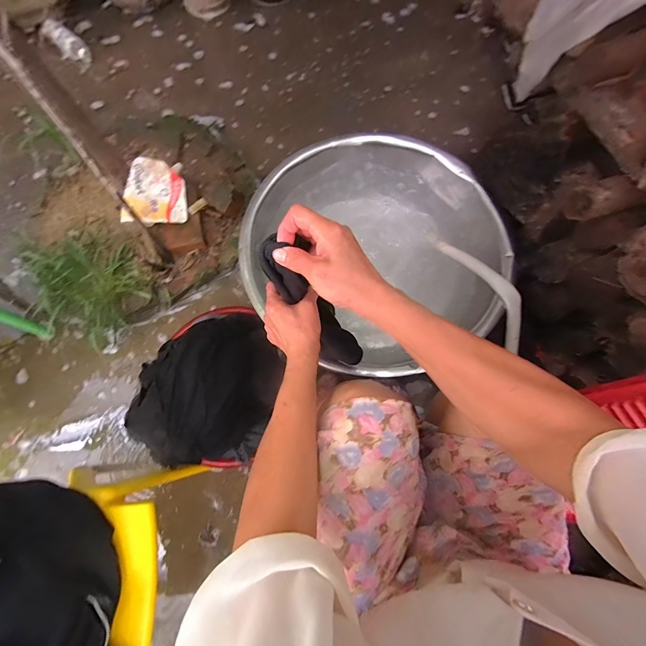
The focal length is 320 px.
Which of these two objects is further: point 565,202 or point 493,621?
point 565,202

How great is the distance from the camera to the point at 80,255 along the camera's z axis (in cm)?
81.0

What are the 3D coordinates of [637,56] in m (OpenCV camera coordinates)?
(0.458, -0.388, 0.459)

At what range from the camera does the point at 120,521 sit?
50.2 cm

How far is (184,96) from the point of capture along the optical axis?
1092 millimetres

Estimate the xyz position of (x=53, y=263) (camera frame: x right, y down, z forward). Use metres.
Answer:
(-0.661, -0.147, 0.773)

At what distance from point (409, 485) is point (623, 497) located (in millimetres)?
189

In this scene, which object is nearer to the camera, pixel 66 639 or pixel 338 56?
pixel 66 639

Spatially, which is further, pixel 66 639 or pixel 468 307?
pixel 468 307

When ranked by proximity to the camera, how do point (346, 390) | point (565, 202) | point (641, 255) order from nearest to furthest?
point (346, 390)
point (641, 255)
point (565, 202)

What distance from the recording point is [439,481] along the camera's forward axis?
1.366 ft

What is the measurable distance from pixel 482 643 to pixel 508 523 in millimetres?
207

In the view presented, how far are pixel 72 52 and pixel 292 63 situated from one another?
768mm

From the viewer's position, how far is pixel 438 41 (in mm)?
1074

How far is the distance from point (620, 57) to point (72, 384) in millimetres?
1286

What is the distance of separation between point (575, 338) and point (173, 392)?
0.827m

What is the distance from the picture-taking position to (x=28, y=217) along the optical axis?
0.904 m

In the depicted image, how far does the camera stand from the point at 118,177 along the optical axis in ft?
2.651

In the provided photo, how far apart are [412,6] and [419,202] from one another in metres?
0.818

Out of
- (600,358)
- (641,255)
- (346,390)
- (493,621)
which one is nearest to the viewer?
(493,621)

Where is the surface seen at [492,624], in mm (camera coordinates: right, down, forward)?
(109, 193, 202)

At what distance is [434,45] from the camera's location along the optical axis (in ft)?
3.517

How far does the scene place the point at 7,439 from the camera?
78.4 cm
